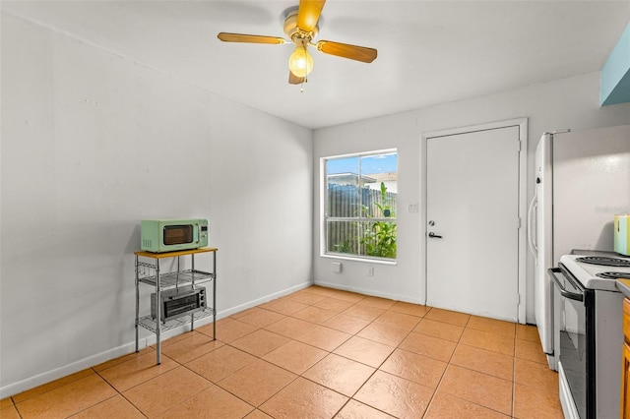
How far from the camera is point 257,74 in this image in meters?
2.78

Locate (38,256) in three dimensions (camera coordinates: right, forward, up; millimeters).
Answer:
(-1905, 2072, -323)

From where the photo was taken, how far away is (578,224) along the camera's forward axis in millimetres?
2145

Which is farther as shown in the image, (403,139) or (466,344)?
(403,139)

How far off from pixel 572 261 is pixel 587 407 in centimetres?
80

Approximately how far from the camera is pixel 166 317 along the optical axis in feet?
8.21

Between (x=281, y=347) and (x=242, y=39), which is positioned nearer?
(x=242, y=39)

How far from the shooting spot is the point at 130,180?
8.42 feet

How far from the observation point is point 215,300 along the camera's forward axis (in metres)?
2.83

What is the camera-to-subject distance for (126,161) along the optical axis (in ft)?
8.34

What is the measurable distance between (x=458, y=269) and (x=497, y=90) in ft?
6.50

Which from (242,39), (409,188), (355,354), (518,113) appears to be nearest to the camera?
(242,39)

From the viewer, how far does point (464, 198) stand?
3408 mm

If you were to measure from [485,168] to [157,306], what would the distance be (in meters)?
3.46

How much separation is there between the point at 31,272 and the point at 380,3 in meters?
2.88

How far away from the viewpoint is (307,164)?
4586mm

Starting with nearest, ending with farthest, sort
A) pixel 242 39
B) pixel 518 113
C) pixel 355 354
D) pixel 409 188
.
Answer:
pixel 242 39, pixel 355 354, pixel 518 113, pixel 409 188

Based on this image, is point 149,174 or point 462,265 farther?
point 462,265

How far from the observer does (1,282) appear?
192 cm

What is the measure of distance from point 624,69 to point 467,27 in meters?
1.15

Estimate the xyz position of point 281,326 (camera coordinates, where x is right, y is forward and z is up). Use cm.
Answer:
(-35, 310, -120)

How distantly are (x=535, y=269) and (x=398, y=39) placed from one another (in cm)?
245

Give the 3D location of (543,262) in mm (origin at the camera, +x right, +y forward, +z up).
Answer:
(1735, 2277, -399)
